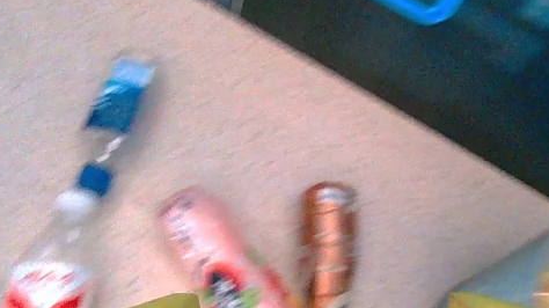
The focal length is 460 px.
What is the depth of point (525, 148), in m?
0.550
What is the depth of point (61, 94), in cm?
50.2
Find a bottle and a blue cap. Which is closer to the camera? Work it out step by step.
Bottle: pixel (49, 295), depth ≈ 34.8 cm
Blue cap: pixel (95, 177), depth ≈ 42.4 cm
Compare the depths: 34.8 < 42.4
Answer: bottle
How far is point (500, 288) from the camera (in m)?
0.360
